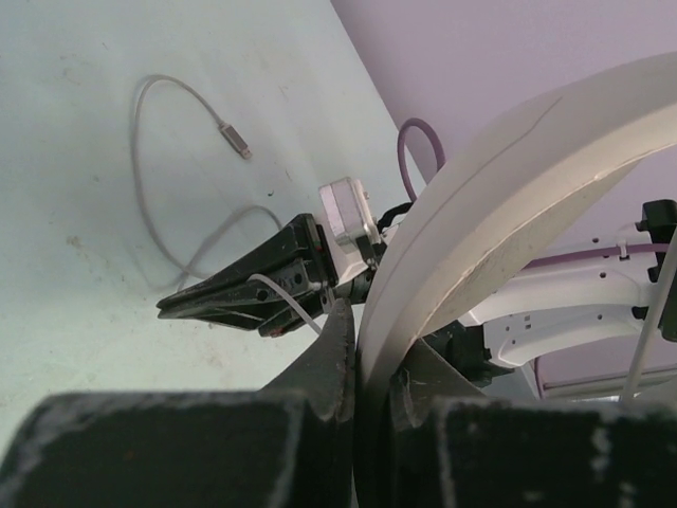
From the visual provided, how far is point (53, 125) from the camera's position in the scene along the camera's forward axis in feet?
1.509

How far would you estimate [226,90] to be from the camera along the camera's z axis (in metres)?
0.618

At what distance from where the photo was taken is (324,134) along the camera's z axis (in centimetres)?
71.8

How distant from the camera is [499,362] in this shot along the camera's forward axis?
54.1 cm

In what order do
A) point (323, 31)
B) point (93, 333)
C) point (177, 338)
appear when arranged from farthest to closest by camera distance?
point (323, 31) > point (177, 338) > point (93, 333)

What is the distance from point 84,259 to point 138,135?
0.504 ft

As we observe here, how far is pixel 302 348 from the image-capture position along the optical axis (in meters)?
0.558

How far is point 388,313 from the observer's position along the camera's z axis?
0.293 ft

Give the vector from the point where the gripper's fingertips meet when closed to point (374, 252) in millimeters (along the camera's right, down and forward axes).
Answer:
(13, -19, 161)

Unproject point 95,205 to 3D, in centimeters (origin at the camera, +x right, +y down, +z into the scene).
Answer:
(-23.2, -4.6, 46.0)

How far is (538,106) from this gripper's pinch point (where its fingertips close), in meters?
0.082

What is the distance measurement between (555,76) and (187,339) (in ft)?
2.206

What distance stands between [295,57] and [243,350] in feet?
1.572

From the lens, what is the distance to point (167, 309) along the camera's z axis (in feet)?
1.154

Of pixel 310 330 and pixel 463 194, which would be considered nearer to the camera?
pixel 463 194

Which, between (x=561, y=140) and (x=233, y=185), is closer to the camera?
(x=561, y=140)

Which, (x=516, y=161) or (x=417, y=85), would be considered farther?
(x=417, y=85)

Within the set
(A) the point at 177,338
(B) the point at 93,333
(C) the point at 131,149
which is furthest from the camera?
(C) the point at 131,149

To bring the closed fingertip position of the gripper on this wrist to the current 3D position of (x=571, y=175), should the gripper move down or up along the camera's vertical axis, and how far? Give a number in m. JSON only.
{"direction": "up", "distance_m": 0.031}

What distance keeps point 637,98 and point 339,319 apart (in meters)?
0.082

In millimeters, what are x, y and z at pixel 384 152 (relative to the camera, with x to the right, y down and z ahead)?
(84, -181, 811)

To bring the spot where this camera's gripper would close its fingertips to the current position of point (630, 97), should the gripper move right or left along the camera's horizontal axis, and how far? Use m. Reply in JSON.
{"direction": "right", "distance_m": 0.039}

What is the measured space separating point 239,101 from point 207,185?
0.148 meters

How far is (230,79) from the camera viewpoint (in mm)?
627

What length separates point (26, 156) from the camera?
436 millimetres

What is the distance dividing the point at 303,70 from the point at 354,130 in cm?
12.6

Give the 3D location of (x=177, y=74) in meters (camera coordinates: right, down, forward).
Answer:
(-0.195, -0.219, 0.573)
